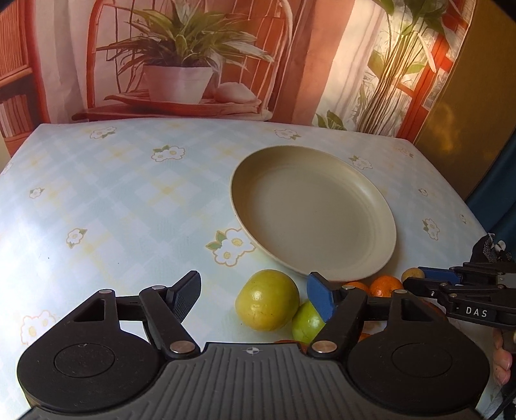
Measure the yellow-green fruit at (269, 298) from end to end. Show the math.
True span ~ 4.4 cm
Endpoints: (249, 326), (287, 275)
Span in pixels = sqrt((287 - 249)**2 + (326 - 275)**2) = 64 px
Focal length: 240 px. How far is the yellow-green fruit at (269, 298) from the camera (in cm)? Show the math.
Distance = focal length * true span / span in pixels = 240 * 4.4 / 64 = 16.5 cm
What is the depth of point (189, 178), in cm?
27.5
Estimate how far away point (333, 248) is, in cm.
24.1
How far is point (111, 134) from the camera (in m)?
0.310
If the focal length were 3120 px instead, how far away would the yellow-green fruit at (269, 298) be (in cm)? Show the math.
Distance = focal length * true span / span in pixels = 3120 * 4.4 / 64 = 214.5 cm
